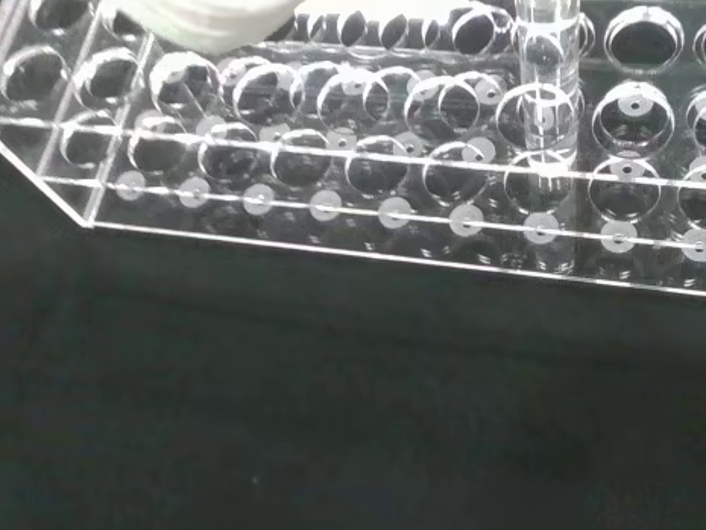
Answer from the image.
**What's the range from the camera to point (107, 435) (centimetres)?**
29.1 cm

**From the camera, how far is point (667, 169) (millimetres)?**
255 mm

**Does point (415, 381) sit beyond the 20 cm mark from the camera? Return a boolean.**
True

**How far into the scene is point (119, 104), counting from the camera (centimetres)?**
29.9 cm

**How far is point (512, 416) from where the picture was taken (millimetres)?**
268 mm

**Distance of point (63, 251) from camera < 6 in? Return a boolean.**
False

